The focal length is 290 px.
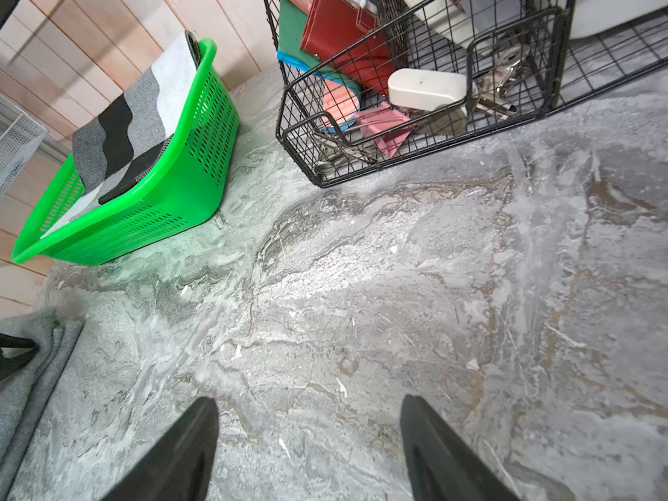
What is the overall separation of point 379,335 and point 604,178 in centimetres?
16.1

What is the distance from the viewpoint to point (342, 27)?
0.257m

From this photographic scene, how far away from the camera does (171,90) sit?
0.381 meters

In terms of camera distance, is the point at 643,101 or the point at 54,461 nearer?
the point at 643,101

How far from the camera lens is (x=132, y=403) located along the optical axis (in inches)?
11.13

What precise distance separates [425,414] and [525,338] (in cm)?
11.3

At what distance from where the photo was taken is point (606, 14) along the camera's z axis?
0.197 metres

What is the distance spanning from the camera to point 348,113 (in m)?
0.285

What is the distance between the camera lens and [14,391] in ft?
1.091

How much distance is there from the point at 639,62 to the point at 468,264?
0.539 feet

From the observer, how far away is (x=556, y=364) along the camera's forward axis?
0.504 feet

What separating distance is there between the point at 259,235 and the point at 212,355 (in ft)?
0.399

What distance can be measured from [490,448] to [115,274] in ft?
1.671

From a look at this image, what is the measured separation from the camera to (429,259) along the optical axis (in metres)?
0.209

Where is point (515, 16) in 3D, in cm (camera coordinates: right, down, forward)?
(12.5, -15.1, 20.7)

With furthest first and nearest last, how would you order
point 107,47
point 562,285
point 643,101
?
point 107,47
point 643,101
point 562,285

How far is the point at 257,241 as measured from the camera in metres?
0.304

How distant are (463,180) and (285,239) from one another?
0.164 meters

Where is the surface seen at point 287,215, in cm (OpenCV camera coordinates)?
(-5.0, -3.5, 30.0)

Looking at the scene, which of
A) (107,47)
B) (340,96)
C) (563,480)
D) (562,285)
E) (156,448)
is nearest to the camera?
(156,448)

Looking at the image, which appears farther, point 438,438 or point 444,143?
point 444,143

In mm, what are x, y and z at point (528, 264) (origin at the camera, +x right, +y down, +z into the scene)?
(115, 8, 179)
